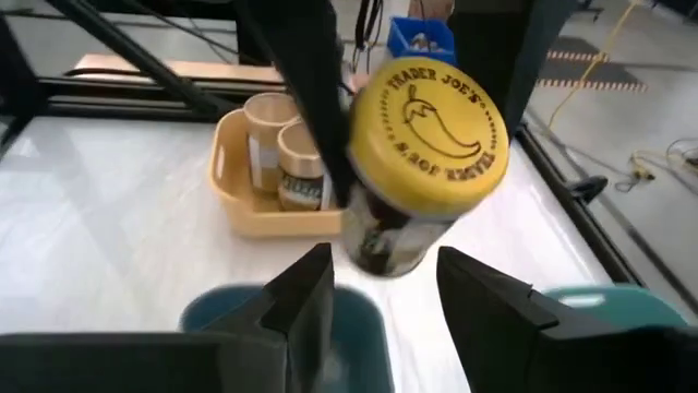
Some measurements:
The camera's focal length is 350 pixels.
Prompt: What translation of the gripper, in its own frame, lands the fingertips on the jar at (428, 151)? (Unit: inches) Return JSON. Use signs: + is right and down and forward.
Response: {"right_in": 0.3, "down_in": -1.4, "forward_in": -0.4}

